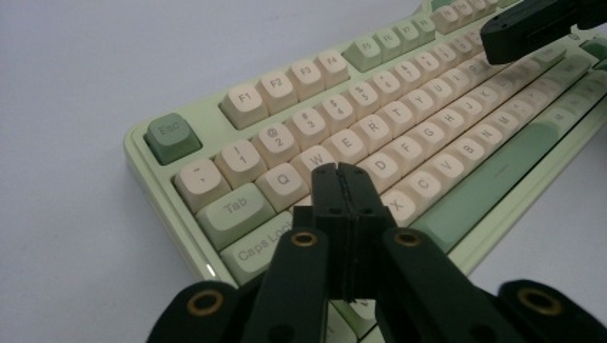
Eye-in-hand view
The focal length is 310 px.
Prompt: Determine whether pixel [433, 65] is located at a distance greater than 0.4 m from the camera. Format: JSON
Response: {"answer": false}

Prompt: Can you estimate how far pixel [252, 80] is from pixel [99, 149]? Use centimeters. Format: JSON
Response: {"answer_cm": 9.3}

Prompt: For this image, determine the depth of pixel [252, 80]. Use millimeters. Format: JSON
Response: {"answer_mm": 160}

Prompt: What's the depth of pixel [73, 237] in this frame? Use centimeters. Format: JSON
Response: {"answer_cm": 14.0}

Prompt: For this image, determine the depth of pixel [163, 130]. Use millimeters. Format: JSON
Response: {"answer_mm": 132}

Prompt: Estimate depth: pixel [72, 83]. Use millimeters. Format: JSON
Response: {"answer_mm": 194}

